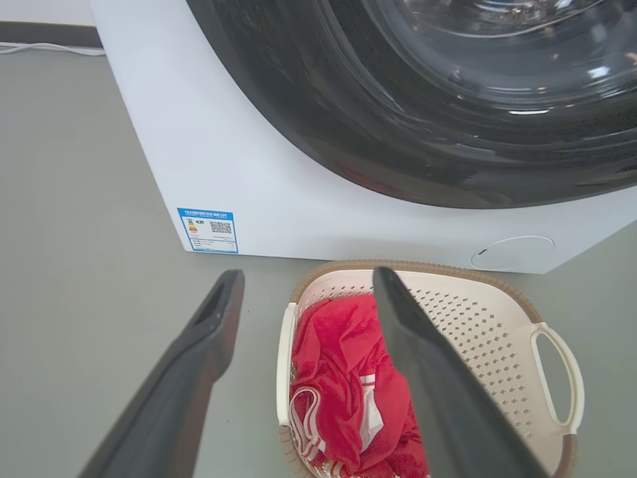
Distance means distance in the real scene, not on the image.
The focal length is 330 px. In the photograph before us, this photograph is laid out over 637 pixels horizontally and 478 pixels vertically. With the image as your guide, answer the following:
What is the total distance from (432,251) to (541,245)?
0.154m

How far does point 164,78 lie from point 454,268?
1.227 feet

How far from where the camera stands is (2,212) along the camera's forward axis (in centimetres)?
52.4

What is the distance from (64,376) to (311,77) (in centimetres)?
48.9

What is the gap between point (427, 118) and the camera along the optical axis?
0.275m

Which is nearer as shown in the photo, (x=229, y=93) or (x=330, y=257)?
(x=229, y=93)

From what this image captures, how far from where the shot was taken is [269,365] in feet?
1.533

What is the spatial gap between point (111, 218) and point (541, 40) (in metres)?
0.617

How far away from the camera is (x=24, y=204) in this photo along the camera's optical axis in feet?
1.760

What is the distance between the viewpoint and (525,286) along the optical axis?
584 mm

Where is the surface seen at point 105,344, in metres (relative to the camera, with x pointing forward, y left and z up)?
(0.452, 0.299, -0.148)

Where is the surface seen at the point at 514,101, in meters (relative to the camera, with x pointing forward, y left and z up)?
(0.279, -0.169, 0.119)

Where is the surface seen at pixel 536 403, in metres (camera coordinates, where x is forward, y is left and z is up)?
(0.369, -0.244, -0.185)

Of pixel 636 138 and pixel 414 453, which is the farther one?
pixel 414 453

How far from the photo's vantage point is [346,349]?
1.305 ft

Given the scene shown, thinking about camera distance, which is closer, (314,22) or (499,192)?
(314,22)

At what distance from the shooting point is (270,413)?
1.436 feet

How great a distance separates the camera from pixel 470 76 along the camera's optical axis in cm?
26.9

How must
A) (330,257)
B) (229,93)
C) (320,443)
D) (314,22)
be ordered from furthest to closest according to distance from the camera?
(330,257), (320,443), (229,93), (314,22)

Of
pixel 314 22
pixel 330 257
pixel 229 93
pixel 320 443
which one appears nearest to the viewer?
pixel 314 22

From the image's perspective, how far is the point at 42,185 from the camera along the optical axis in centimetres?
55.8

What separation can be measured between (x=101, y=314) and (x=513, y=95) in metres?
0.572

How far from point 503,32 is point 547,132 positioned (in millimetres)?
94
